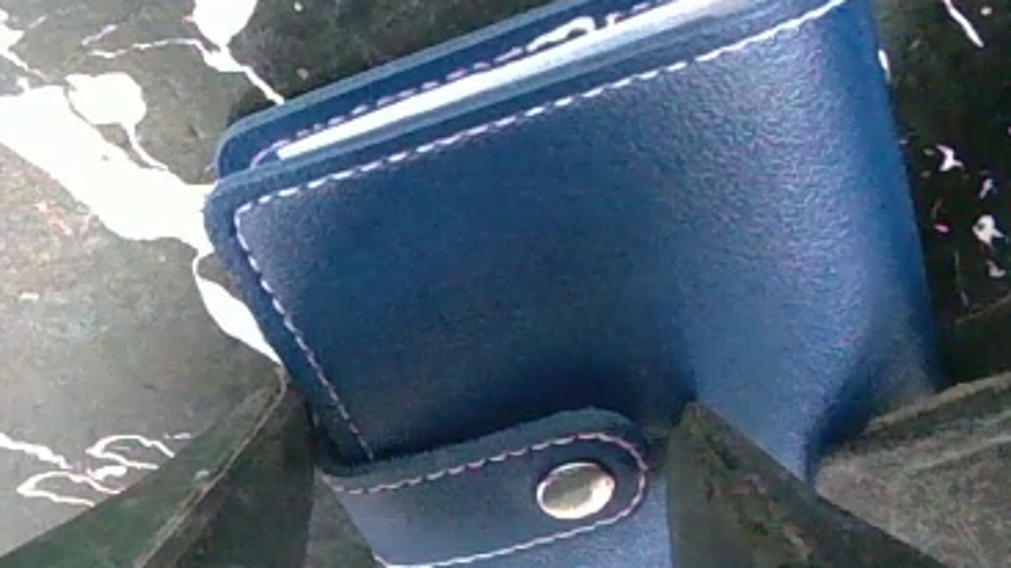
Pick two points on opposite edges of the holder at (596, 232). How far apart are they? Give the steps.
Physical size ≈ 7.6 cm
Opposite edges: (324, 462), (919, 237)
Size in pixels = sqrt((919 - 324)^2 + (462 - 237)^2) = 636 px
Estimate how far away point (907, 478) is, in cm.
13.4
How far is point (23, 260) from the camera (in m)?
0.148
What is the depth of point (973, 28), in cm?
14.0
